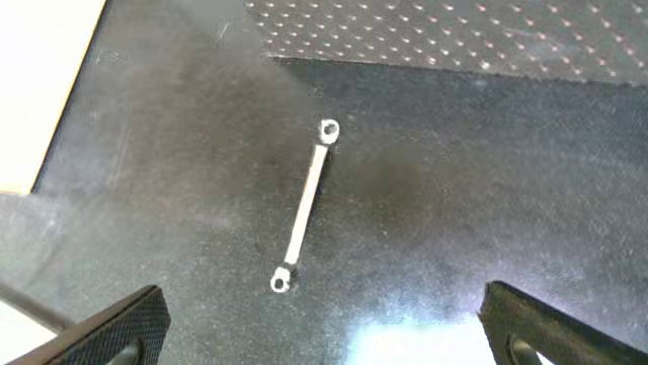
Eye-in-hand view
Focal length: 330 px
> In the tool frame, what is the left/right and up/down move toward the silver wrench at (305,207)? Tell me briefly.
Go 29mm to the left and 115mm down.
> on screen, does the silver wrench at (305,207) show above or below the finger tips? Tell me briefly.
In the 2D image, the silver wrench at (305,207) is above the finger tips.
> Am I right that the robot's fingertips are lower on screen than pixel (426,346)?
No.
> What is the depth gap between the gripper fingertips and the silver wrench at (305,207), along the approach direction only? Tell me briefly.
Approximately 246mm.
